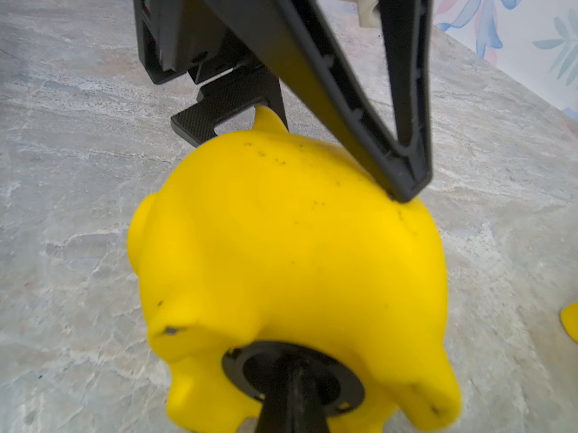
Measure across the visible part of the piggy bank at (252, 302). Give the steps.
Real span ≈ 8.8 cm
Edge pixels: (148, 327), (444, 257)
Apparent span = √((444 − 148)² + (327 − 257)²) = 304 px
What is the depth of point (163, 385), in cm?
13.1
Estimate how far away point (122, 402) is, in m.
0.12
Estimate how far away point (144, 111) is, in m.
0.24
